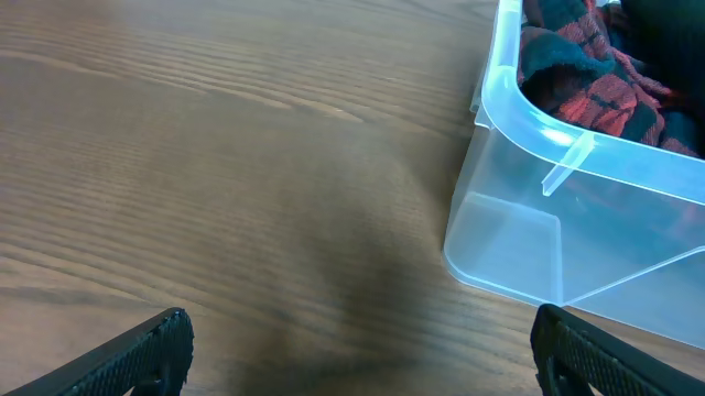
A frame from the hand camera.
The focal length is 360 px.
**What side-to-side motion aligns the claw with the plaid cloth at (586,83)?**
105 mm right

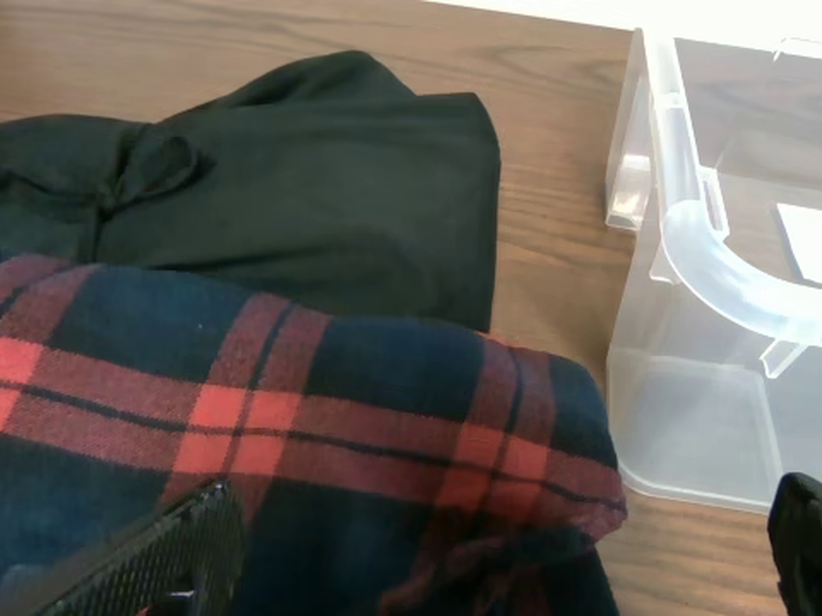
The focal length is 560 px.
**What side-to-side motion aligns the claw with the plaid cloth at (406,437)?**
26 mm left

